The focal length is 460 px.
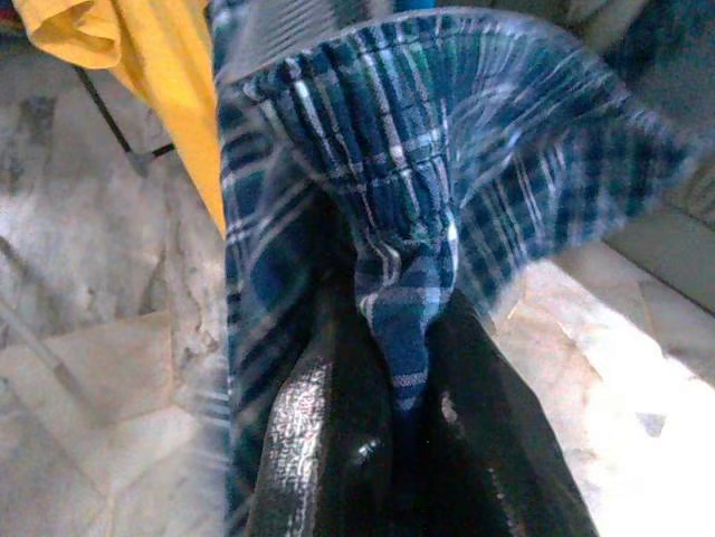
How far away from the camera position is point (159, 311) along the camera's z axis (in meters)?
0.837

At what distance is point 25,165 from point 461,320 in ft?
4.098

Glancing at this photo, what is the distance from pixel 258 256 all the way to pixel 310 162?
1.49 inches

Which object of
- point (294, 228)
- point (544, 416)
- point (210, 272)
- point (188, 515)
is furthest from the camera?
point (210, 272)

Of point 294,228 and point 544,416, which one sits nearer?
point 544,416

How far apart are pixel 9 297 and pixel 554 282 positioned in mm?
1052

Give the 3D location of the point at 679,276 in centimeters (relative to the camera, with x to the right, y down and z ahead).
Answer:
(58.9, 1.2, 82.7)

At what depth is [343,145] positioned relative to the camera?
63 millimetres

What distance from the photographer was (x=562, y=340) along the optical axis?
83.4 centimetres

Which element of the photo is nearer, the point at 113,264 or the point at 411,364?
the point at 411,364

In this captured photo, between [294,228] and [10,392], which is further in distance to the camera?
[10,392]

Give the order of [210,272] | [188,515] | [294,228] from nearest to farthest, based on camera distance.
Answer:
1. [294,228]
2. [188,515]
3. [210,272]

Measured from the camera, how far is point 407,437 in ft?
0.205

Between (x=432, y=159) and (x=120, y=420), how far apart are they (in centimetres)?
83.2

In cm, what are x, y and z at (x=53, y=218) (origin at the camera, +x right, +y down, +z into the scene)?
(-64.2, -10.7, 93.5)

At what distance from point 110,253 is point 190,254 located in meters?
0.160

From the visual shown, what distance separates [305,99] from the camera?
0.061 m

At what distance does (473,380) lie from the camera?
59mm

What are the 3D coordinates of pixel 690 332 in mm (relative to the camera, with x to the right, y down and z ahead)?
(629, 119, 853)

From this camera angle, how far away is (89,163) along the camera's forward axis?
102.2 centimetres

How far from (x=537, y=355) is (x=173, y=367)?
2.131 feet

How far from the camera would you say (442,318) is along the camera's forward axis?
6.7 cm

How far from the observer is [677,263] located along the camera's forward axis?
2.656 feet
